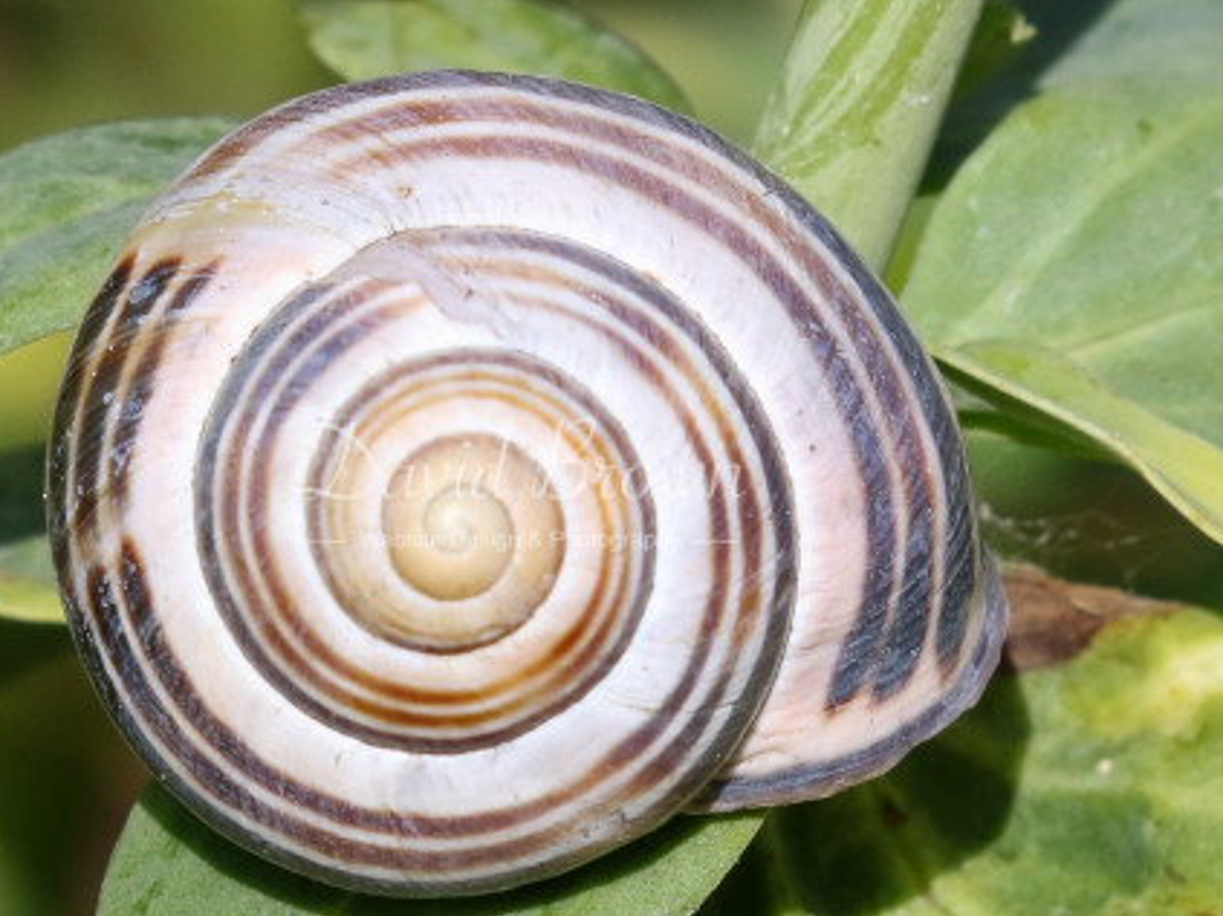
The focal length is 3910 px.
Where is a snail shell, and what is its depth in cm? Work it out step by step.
Pixel: (507, 486)
Opposite edges: (59, 429), (984, 550)
Span in the image = √((984 - 59)² + (550 - 429)²) = 933 px
Physical span ≈ 2.1 cm
Distance = focal length × physical span / span in the image = 3910 × 2.1 / 933 = 8.8 cm
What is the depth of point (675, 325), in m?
0.09
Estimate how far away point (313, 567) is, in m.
0.09
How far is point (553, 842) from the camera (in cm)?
8.5
